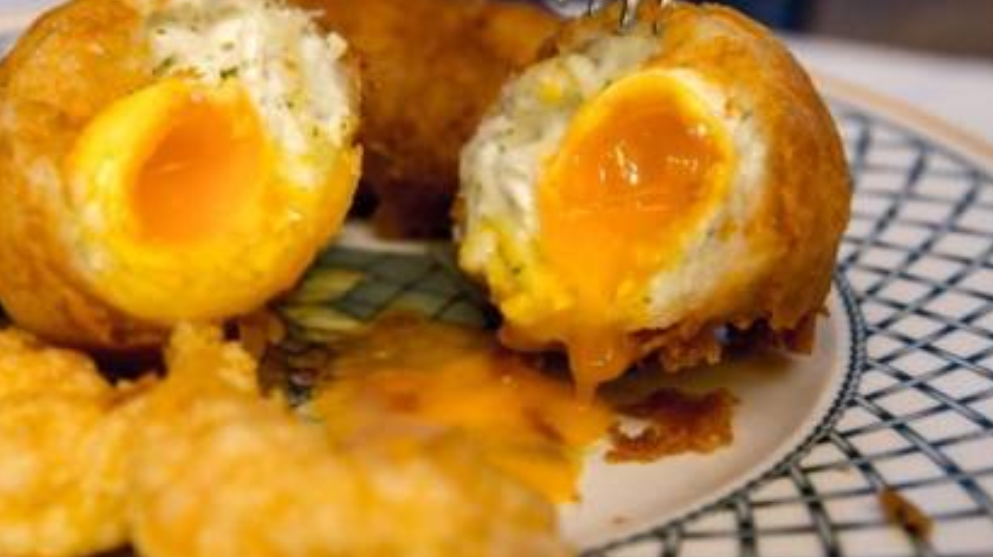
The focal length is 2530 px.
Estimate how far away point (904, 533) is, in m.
0.329
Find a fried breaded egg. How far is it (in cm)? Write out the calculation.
Position in the image: (652, 190)
Opposite edges: (468, 267), (831, 122)
Span in pixels = √((831 − 468)² + (267 − 122)²) = 391 px
Real span ≈ 5.9 cm
Distance from the camera = focal length × real span / span in pixels = 2530 × 5.9 / 391 = 38.2 cm
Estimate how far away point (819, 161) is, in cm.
38.3
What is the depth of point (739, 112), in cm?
37.9
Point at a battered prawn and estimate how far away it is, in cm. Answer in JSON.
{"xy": [224, 490], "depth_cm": 31.9}
